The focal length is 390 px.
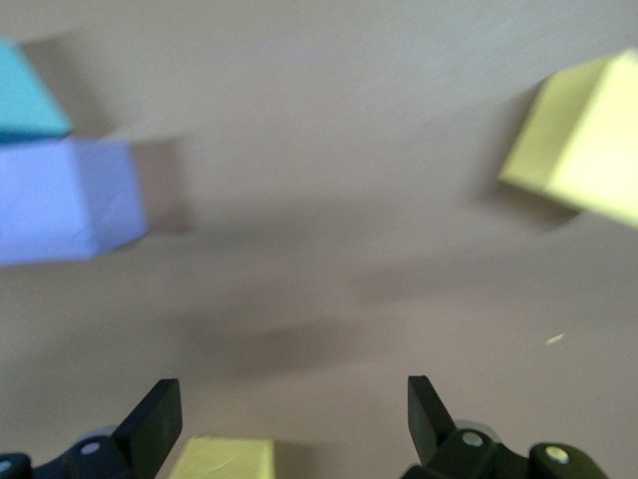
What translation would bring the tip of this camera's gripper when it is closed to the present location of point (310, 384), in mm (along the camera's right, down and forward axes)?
(3, 45, 117)

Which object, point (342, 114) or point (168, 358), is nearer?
point (342, 114)

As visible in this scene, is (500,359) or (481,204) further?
(500,359)

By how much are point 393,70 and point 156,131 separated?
152 mm

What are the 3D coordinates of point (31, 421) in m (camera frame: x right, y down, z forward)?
(-0.234, 0.145, 0.308)

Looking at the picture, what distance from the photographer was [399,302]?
261 mm

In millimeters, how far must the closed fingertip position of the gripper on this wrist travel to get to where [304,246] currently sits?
107

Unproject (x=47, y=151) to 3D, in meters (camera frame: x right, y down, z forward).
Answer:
(-0.140, -0.046, 0.195)

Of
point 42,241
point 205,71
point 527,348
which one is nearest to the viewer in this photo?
point 42,241

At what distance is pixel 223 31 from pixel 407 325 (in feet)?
0.72

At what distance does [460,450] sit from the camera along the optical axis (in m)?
0.10

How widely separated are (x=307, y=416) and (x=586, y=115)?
256mm

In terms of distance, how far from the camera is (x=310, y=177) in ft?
0.80

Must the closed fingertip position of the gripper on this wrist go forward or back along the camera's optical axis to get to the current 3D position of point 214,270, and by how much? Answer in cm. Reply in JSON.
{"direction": "forward", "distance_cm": 9.9}

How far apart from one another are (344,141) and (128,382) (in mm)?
239

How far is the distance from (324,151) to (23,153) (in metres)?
0.16

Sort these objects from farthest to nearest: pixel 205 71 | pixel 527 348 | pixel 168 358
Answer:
pixel 168 358, pixel 527 348, pixel 205 71

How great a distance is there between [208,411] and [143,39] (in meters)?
0.26

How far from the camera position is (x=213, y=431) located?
295 mm

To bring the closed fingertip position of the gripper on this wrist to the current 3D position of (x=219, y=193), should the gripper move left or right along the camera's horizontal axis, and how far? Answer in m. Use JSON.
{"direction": "left", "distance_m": 0.055}

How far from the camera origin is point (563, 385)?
0.27 m

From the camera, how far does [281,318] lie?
0.882ft

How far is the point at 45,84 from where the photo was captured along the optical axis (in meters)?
0.24

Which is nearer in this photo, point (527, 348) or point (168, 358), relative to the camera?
point (527, 348)

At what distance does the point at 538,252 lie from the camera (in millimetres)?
246

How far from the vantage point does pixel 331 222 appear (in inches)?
9.86

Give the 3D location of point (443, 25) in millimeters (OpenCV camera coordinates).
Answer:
(69, -123, 218)
